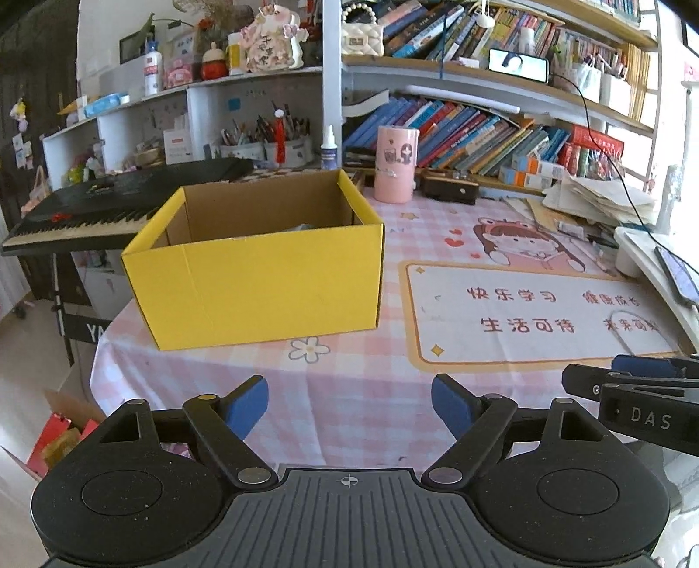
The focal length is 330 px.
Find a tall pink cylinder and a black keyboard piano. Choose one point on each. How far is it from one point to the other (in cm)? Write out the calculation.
Tall pink cylinder: at (396, 144), depth ≈ 58.7 cm
Black keyboard piano: at (103, 213), depth ≈ 63.8 cm
Difference in the image plane ≈ 73.2 cm
Depth difference = 63.8 − 58.7 = 5.1 cm
Distance = √(difference in the image plane² + depth difference²) = √(73.2² + 5.1²) = 73.4 cm
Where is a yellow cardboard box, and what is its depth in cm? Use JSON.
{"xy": [219, 271], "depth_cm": 26.0}
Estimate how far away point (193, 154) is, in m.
0.799
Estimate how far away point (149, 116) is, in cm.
91.3
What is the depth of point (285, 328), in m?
0.313
